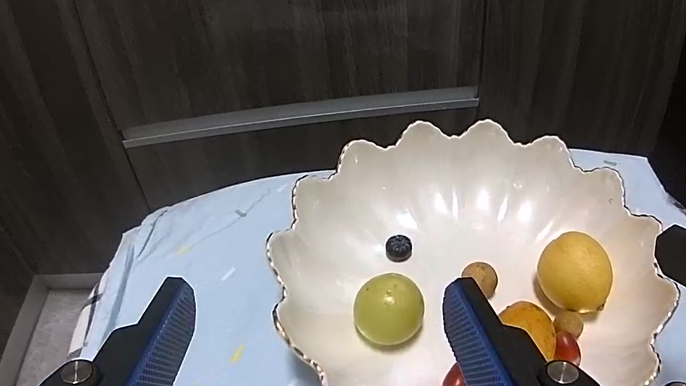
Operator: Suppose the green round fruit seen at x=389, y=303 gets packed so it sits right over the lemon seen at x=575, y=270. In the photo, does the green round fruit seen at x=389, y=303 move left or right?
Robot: right
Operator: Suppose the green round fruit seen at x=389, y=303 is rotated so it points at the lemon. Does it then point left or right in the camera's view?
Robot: right
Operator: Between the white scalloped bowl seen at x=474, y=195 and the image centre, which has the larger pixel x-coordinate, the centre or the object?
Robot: the object
